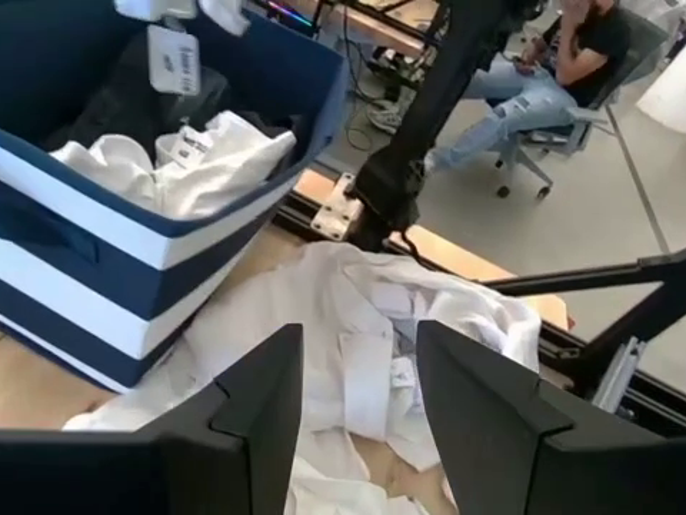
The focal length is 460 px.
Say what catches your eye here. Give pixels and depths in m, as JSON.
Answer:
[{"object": "seated person", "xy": [539, 86], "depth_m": 2.510}]

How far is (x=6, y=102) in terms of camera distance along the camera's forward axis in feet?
1.291

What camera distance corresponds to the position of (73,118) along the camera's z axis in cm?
47.3

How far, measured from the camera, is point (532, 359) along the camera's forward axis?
549 mm

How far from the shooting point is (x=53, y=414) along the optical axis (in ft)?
1.296

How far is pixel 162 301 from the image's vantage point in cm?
31.5

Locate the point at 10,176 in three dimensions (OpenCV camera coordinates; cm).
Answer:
(-20.1, -4.9, 26.5)

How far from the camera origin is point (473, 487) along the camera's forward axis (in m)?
0.078

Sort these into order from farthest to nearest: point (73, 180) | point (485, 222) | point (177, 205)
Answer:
point (485, 222) → point (177, 205) → point (73, 180)

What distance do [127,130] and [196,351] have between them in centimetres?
23.0

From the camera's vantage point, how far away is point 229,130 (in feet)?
1.478

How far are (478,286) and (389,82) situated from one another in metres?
2.709

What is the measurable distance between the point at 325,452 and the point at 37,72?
1.511 feet

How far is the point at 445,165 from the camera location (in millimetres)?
2752

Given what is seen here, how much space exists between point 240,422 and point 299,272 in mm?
481

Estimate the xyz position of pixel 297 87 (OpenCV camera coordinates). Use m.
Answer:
(-0.053, -0.196, 0.536)

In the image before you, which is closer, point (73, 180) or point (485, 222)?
point (73, 180)

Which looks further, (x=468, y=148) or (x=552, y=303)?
(x=468, y=148)
